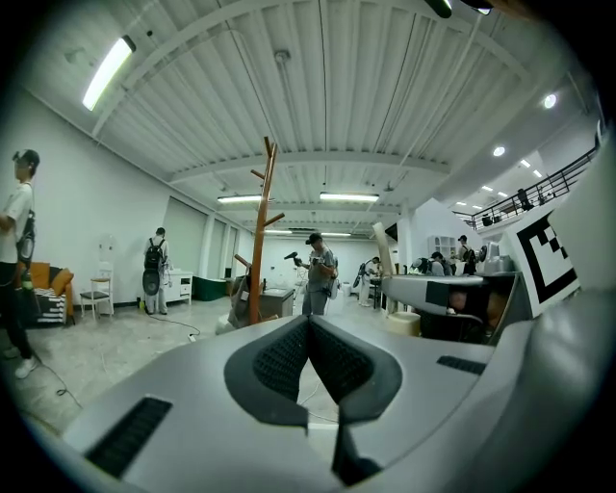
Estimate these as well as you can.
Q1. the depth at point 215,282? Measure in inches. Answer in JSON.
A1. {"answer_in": 165.7}

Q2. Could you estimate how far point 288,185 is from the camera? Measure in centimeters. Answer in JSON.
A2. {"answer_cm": 353.0}

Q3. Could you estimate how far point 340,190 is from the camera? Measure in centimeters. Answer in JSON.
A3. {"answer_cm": 363.8}

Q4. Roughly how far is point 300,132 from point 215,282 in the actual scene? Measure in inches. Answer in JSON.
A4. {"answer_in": 187.6}

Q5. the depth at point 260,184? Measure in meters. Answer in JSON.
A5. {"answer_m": 3.434}

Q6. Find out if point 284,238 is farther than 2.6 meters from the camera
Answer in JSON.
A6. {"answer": true}

